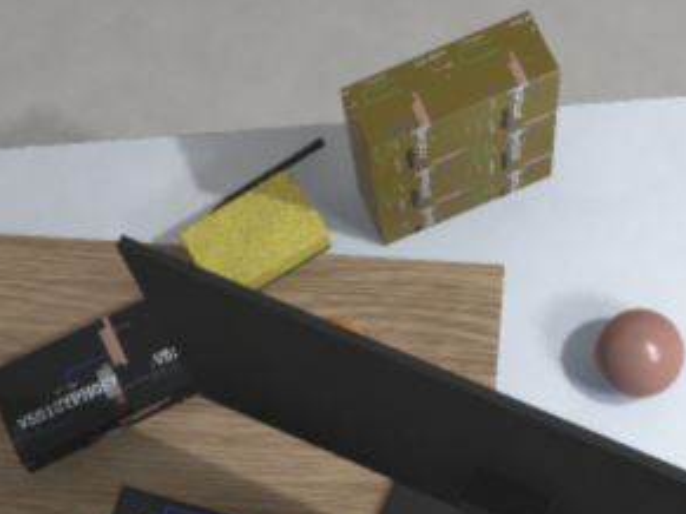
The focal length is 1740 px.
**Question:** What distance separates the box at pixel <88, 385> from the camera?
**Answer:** 4.7 feet

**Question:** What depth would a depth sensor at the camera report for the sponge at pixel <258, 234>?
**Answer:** 4.8 feet

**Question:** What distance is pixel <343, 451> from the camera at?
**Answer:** 4.2 feet

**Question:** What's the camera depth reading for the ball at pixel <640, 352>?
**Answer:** 4.5 feet

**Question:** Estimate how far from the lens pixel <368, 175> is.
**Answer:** 4.5 feet

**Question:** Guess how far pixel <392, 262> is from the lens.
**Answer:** 4.8 feet

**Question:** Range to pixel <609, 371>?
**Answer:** 4.5 feet

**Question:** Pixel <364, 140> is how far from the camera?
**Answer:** 4.3 feet

